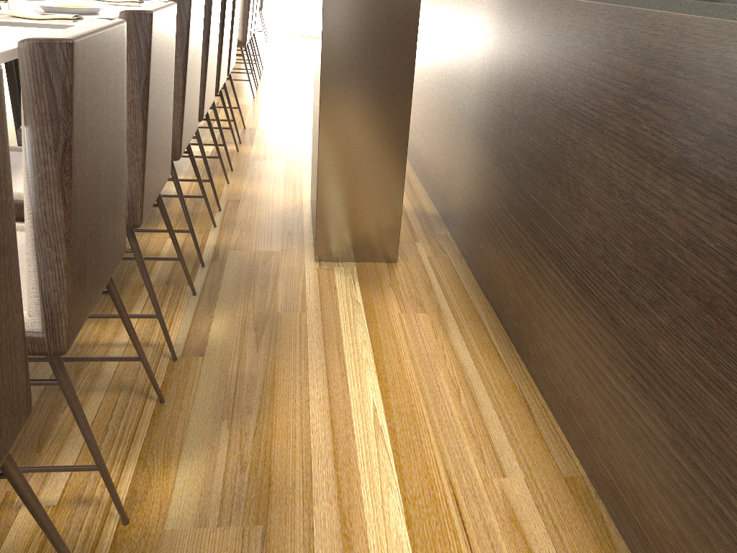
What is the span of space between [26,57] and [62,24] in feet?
5.52

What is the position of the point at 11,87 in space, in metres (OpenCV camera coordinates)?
(-1.59, -0.72, 2.84)

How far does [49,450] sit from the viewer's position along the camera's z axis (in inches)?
55.8

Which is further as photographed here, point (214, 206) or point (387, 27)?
point (214, 206)

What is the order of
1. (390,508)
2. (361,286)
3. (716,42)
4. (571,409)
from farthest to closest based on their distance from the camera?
(361,286) → (571,409) → (390,508) → (716,42)

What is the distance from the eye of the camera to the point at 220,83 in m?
3.20

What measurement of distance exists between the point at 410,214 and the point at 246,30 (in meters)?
2.75

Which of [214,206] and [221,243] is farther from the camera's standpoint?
[214,206]

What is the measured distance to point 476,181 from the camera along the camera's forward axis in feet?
7.70

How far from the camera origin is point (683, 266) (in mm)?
1104

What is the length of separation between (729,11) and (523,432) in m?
1.02

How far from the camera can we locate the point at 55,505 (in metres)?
1.28

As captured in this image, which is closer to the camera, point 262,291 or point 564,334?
point 564,334

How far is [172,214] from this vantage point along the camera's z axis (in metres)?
2.74

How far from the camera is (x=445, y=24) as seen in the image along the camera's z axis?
113 inches

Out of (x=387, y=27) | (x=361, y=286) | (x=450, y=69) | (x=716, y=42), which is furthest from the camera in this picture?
(x=450, y=69)

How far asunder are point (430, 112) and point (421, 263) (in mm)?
1028

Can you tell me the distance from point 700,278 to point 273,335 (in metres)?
1.21

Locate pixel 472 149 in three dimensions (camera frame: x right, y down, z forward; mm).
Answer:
(393, -379, 2412)

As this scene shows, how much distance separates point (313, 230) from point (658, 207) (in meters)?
1.57

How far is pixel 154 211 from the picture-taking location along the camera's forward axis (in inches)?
109

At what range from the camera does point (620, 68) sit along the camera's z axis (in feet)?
4.36

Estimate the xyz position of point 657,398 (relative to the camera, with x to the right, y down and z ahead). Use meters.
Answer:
(0.53, 0.27, 1.18)
